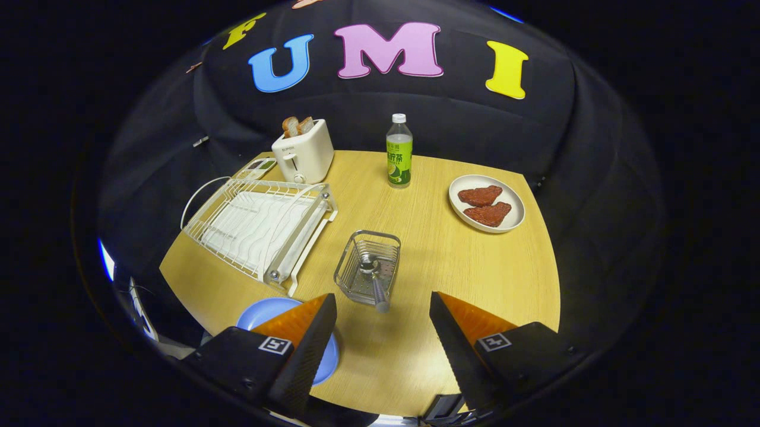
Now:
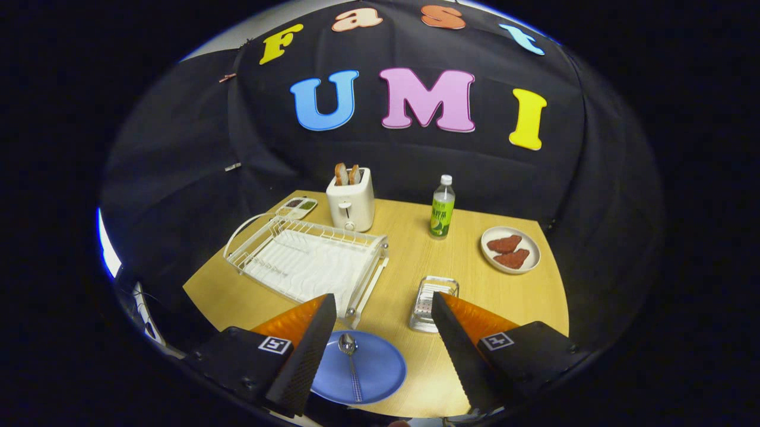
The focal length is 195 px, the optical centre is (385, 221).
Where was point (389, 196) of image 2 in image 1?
[350, 147]
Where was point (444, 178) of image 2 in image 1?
[396, 116]
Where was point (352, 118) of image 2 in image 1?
[308, 75]
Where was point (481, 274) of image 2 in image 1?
[447, 231]
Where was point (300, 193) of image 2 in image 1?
[264, 154]
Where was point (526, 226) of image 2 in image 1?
[509, 179]
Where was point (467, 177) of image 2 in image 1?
[436, 123]
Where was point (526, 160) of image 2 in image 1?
[507, 109]
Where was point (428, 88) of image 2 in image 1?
[388, 38]
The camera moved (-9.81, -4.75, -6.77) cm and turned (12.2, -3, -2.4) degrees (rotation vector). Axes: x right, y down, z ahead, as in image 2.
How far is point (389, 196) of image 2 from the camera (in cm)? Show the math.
Same point in image 1: (350, 147)
Lens distortion: too large to triangulate
Depth ~ 85.2 cm
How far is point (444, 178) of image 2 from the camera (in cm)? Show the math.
Same point in image 1: (396, 116)
Lens distortion: too large to triangulate
Depth ~ 47.1 cm
